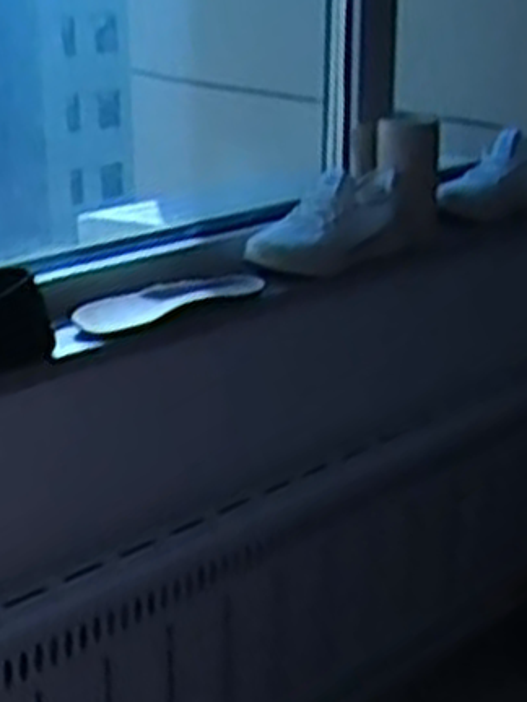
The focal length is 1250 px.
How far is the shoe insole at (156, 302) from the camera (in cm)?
136.3
